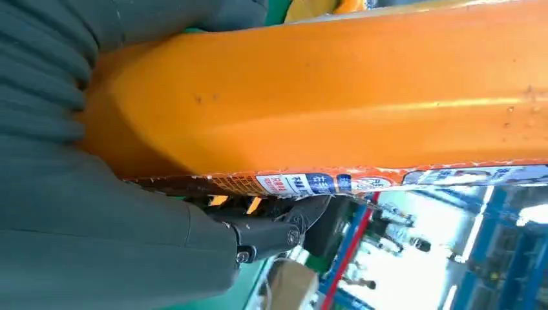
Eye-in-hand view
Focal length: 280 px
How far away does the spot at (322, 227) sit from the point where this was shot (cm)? around 110.1 centimetres
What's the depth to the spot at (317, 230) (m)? around 1.103 metres
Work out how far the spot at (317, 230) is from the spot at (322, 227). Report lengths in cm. around 2.2 centimetres
